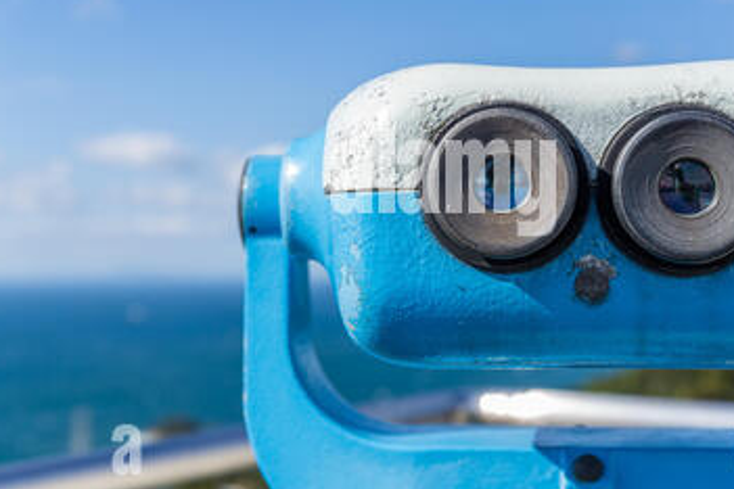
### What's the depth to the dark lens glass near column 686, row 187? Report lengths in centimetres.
48.6cm.

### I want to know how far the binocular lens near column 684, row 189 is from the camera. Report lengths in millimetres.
486mm.

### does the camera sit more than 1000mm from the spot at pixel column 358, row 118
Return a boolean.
False

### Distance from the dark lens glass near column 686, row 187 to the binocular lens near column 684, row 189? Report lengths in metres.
0.001m.

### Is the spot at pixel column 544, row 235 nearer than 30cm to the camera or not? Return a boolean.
False

